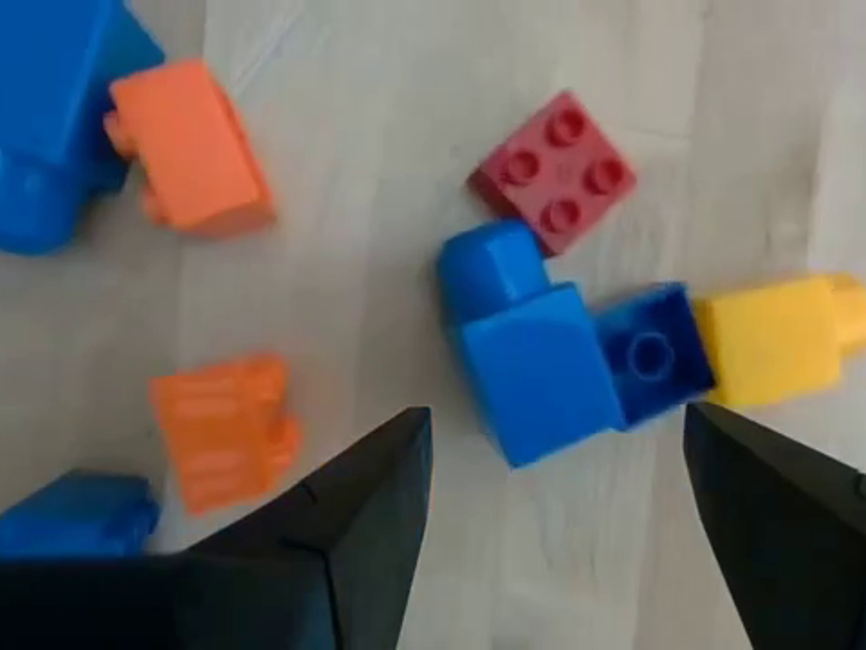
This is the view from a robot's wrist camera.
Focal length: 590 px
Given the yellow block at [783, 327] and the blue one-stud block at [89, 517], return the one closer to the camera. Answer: The blue one-stud block.
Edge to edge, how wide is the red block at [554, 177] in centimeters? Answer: 3.2 centimetres.
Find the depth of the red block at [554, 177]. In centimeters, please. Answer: 15.2 centimetres.
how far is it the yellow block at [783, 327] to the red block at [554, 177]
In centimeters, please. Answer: 7.3 centimetres.
